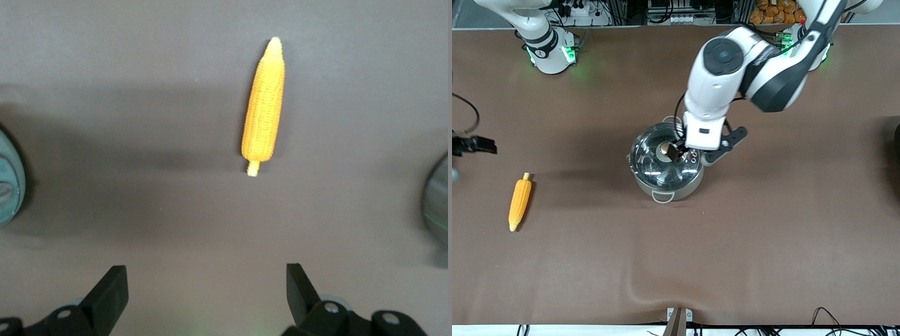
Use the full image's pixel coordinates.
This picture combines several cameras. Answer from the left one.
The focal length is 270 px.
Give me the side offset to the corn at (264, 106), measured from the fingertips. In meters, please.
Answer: Approximately 0.069 meters to the right.
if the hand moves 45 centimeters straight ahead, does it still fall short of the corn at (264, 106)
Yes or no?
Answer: No
